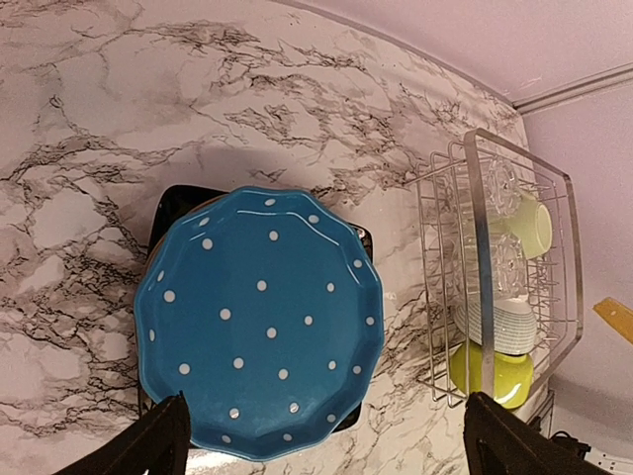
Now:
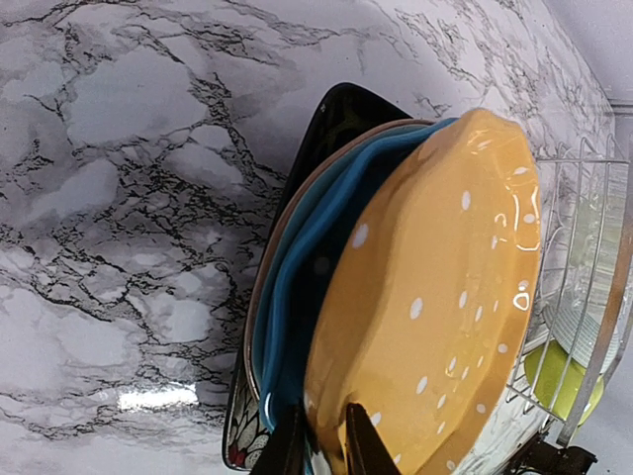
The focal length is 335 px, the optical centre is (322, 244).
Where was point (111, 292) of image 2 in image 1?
[68, 331]
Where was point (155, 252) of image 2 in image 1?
[90, 305]
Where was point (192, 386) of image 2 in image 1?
[124, 391]
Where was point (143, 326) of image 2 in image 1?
[89, 350]
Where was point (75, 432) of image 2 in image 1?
[54, 430]
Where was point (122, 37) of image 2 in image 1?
[53, 184]
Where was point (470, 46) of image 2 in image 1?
[301, 115]
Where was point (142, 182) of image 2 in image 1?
[77, 265]
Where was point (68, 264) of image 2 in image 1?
[43, 316]
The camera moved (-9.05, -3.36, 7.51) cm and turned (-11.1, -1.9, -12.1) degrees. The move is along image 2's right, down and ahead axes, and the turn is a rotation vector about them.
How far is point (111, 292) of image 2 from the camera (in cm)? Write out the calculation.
In image 1: (68, 331)
Lens distortion: too large to triangulate
Estimated depth ≈ 11.9 cm
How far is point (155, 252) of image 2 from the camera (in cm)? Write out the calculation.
In image 1: (90, 305)
Lens distortion: too large to triangulate
Estimated depth ≈ 12.7 cm
